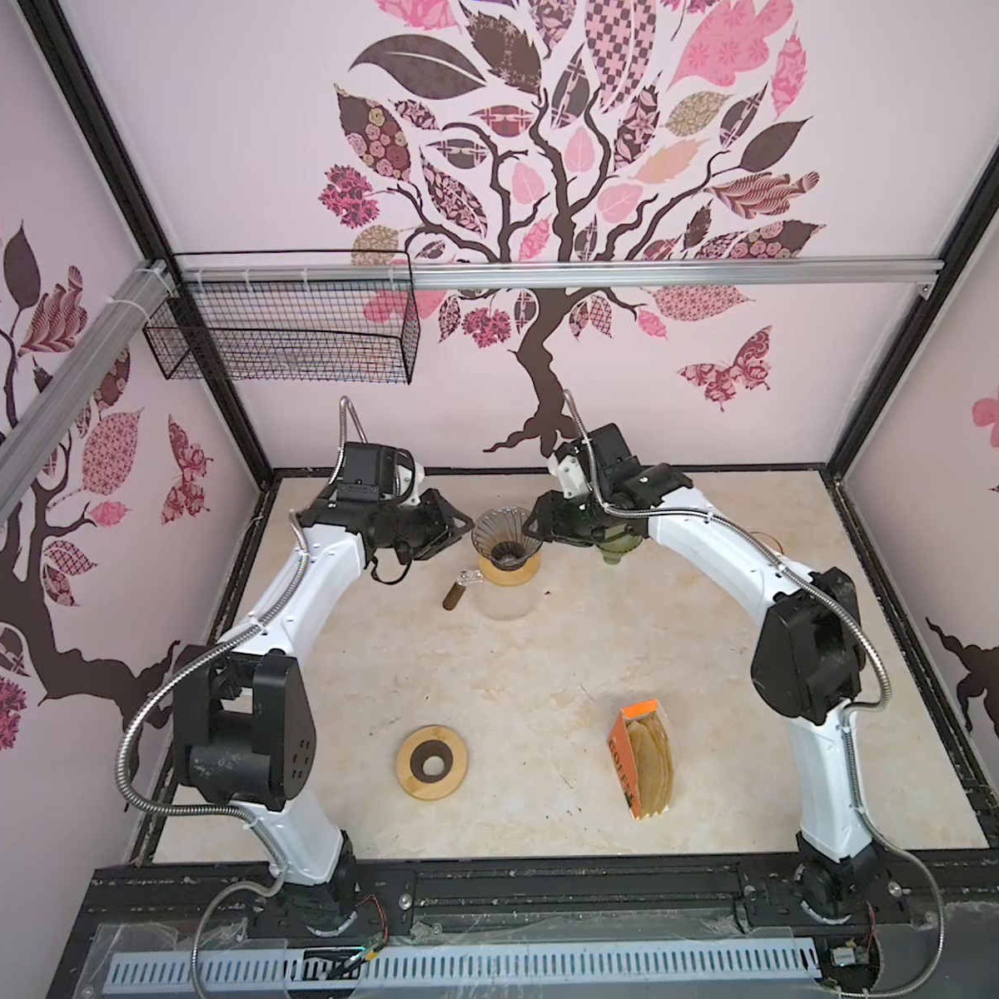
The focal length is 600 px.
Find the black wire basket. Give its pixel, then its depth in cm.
(337, 334), 81.2 cm
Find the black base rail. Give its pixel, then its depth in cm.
(479, 901), 76.2 cm
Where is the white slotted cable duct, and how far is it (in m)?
(789, 956), 0.721 m
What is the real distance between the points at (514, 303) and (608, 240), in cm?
18.0
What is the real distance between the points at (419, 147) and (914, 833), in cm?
113.5
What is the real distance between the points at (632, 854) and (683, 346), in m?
0.81
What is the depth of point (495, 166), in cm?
83.6
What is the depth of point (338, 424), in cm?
70.9
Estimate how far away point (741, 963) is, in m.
0.71
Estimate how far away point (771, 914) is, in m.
0.74
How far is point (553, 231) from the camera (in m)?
0.91
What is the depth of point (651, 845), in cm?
80.6
